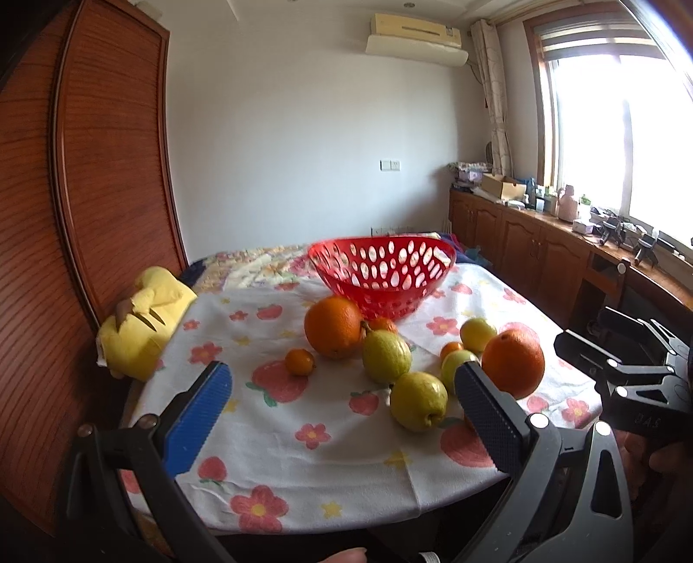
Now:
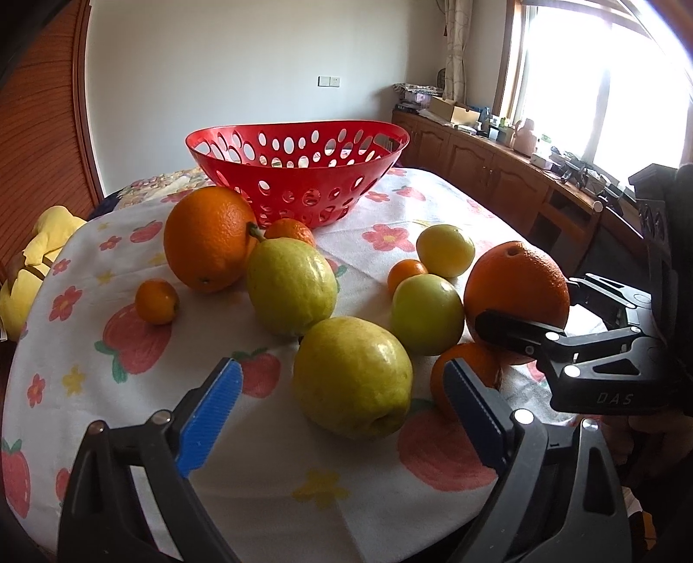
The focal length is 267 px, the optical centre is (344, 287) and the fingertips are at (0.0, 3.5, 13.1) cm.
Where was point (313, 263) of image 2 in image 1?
[400, 345]
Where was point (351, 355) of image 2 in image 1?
[419, 385]
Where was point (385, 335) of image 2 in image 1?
[435, 380]
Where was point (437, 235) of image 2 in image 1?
[471, 325]
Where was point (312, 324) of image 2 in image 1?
[398, 376]
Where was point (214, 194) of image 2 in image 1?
[341, 302]
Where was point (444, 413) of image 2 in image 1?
[469, 426]
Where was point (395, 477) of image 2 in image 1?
[439, 457]
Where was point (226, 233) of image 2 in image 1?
[350, 326]
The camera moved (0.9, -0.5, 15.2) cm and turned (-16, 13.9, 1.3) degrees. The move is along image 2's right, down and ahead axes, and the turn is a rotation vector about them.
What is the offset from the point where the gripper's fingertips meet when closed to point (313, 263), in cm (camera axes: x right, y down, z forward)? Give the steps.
Match in image 1: (400, 345)
Lens distortion: too large to triangulate
Estimated depth ≈ 16.1 cm
Right of the camera = (x − centre x) × depth ÷ focal length = (313 − 344) × 16.1 ÷ 267 = -1.9 cm
Down from the camera = (y − centre y) × depth ÷ focal length = (263 − 287) × 16.1 ÷ 267 = -1.4 cm
From the fingertips = (right, down, depth) − fingertips = (-1.9, -1.4, 16.1) − (0.0, 3.5, 13.1) = (-1.9, -4.9, 3.0) cm
Between the fingers? no
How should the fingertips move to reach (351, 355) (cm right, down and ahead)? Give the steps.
Match in image 1: (419, 385)
Lens distortion: too large to triangulate
Estimated depth ≈ 10.6 cm
Right of the camera = (x − centre x) × depth ÷ focal length = (351 − 344) × 10.6 ÷ 267 = 0.3 cm
Down from the camera = (y − centre y) × depth ÷ focal length = (355 − 287) × 10.6 ÷ 267 = 2.7 cm
From the fingertips = (right, down, depth) − fingertips = (0.3, 2.7, 10.6) − (0.0, 3.5, 13.1) = (0.3, -0.8, -2.5) cm
Between the fingers? maybe
